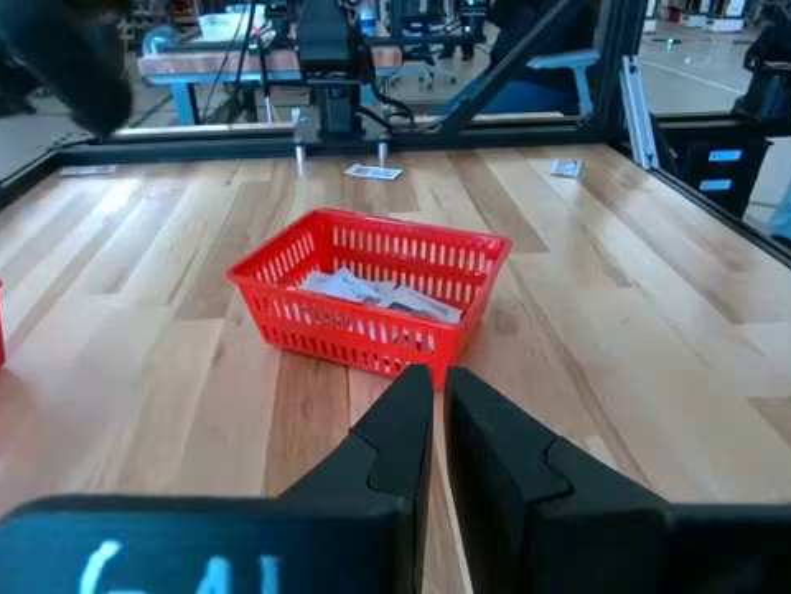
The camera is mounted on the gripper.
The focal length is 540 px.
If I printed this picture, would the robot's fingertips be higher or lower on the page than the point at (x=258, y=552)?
Higher

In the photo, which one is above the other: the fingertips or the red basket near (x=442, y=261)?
The red basket near (x=442, y=261)

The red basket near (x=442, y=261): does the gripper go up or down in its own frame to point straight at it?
Down

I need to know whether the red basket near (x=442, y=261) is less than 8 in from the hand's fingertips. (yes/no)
No

